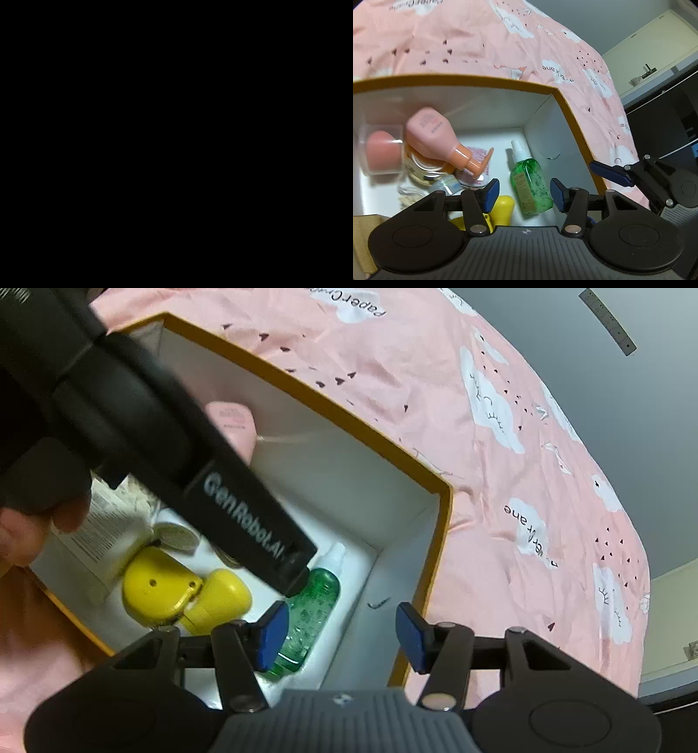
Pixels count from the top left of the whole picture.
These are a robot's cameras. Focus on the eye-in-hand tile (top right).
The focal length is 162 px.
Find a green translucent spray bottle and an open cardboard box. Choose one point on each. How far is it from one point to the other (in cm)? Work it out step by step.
Green translucent spray bottle: pixel (530, 183), depth ≈ 21.7 cm
Open cardboard box: pixel (570, 120), depth ≈ 21.9 cm
Offset across the image ≈ 10.4 cm
Depth offset = 21.9 - 21.7 = 0.2 cm
Total distance = sqrt(offset across the image^2 + depth offset^2) = sqrt(10.4^2 + 0.2^2) = 10.4 cm
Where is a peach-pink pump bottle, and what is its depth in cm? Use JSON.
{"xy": [432, 133], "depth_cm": 14.6}
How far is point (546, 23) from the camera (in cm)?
74.5
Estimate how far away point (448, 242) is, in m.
0.048
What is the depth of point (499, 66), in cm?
31.8
